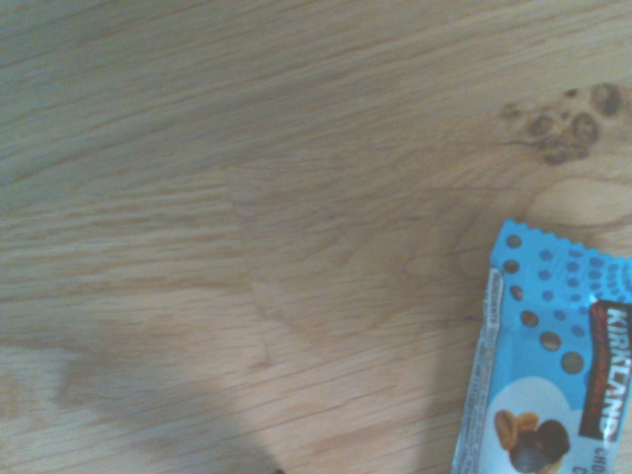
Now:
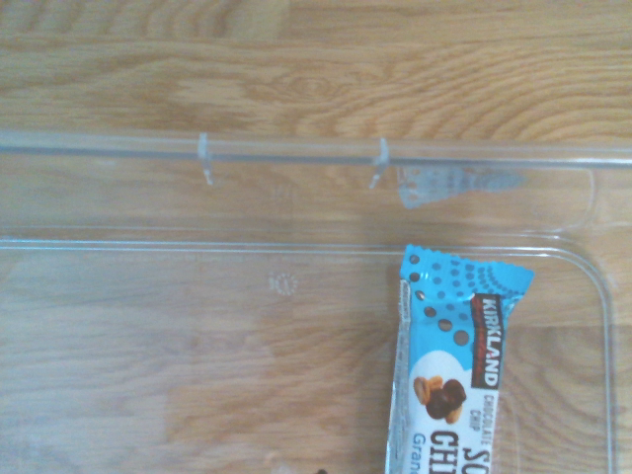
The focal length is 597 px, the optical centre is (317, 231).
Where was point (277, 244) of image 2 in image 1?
out of view
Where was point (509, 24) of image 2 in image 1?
out of view
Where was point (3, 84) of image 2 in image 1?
out of view
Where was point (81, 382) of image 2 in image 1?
out of view
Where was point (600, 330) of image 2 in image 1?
out of view
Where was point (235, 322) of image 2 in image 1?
out of view
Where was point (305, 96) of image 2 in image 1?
out of view
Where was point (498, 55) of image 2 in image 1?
out of view
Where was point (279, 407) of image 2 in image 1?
out of view
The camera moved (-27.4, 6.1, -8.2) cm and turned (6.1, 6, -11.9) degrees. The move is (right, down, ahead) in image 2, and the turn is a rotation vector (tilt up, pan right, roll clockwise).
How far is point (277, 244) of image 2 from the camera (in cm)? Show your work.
Same point in image 1: out of view, so can't triangulate
Estimated depth ~ 20.3 cm
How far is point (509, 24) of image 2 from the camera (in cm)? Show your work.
Same point in image 1: out of view, so can't triangulate
Estimated depth ~ 21.6 cm
